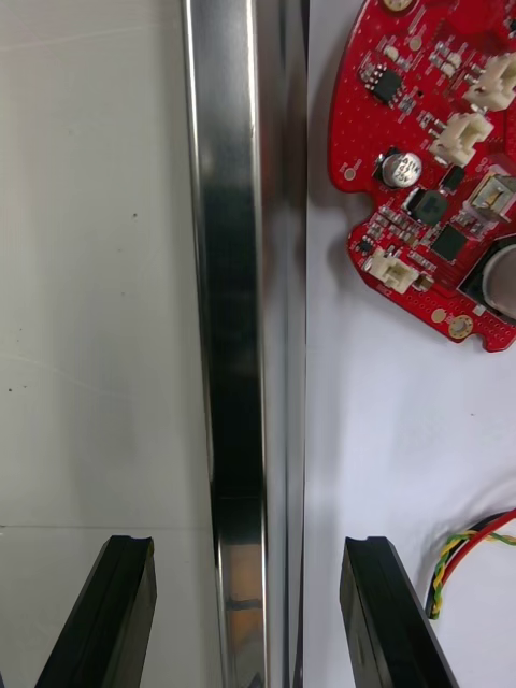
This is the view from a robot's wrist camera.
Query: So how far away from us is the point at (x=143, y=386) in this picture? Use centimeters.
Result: The depth is 11.5 cm.
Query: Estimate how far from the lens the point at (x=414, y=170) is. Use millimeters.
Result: That's 80 mm.
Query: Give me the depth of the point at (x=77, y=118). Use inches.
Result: The point at (x=77, y=118) sits about 3.7 in away.
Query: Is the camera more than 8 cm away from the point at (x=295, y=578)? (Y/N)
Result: Y
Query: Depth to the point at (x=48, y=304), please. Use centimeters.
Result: The point at (x=48, y=304) sits about 10.9 cm away.
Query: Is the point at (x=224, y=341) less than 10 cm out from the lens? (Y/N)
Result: Y
